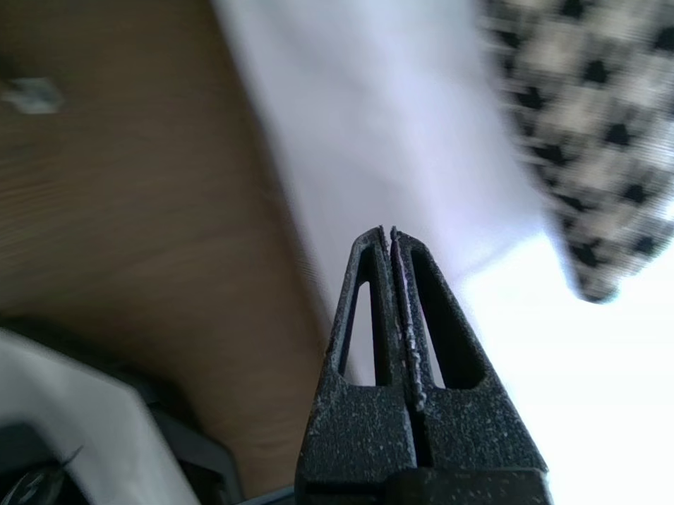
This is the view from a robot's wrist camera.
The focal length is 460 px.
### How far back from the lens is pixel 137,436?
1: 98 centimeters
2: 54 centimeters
2

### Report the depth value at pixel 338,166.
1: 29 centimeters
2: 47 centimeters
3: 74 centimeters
1

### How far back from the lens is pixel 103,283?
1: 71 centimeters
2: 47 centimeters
1

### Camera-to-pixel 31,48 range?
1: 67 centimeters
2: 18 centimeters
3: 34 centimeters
1

